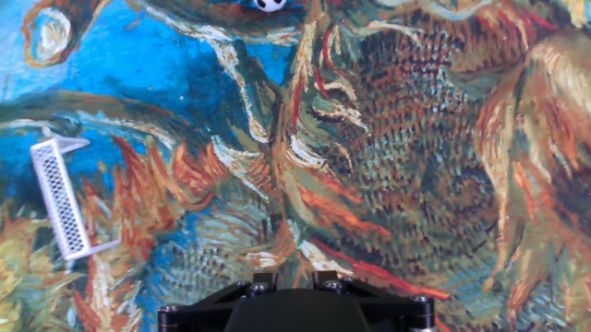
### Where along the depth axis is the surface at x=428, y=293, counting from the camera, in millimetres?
~435 millimetres.

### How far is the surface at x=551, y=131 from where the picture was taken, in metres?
~0.428 metres.

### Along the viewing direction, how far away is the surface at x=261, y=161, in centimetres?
~44.3 centimetres.

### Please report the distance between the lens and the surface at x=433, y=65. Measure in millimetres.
~434 millimetres.

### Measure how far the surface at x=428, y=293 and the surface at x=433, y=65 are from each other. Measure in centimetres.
~23.7 centimetres.

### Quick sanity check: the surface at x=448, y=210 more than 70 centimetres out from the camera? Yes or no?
No.

